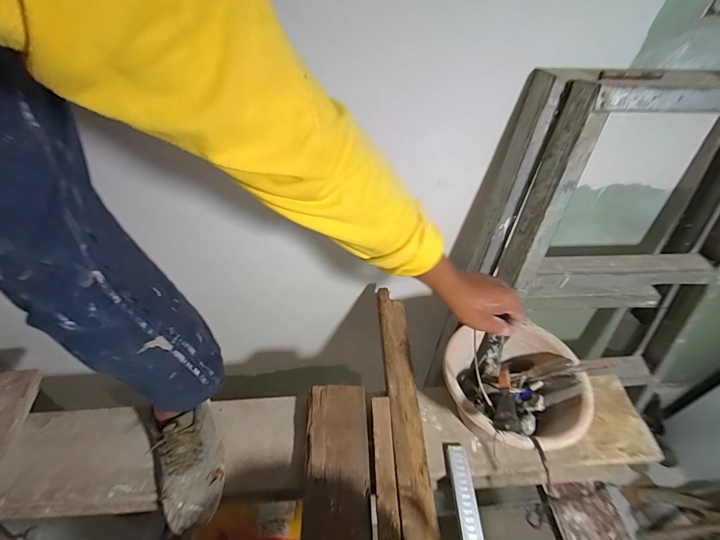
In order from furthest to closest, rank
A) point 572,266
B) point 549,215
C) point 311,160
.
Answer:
point 572,266
point 549,215
point 311,160

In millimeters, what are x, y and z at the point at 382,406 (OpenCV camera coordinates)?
(44, 273, 743)

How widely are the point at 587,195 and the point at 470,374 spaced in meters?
0.518

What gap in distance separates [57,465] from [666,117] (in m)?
1.410

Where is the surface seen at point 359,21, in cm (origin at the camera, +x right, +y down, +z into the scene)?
(-0.2, -50.8, 75.9)

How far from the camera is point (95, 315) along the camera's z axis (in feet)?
1.368

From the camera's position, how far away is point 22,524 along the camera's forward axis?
1.538 meters

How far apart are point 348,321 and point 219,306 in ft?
1.603

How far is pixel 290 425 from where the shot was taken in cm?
77.5

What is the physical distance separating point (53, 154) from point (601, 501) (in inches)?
40.64

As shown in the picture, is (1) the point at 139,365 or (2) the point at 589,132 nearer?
(1) the point at 139,365

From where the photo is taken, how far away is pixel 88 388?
131.8 cm

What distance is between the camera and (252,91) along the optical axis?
0.681ft

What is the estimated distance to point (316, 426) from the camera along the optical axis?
72.4 centimetres

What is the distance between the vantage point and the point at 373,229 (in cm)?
35.7

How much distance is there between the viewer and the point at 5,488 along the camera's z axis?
2.252ft

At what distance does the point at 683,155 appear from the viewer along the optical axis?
84.5 centimetres

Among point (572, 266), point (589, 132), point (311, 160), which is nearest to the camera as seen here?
point (311, 160)

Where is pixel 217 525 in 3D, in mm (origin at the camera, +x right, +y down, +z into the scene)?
(-583, 1043, 1518)

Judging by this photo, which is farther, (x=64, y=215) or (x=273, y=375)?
(x=273, y=375)

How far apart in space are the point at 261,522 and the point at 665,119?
1875 millimetres

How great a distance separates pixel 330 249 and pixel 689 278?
0.806 metres

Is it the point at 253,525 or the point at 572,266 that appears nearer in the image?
the point at 572,266
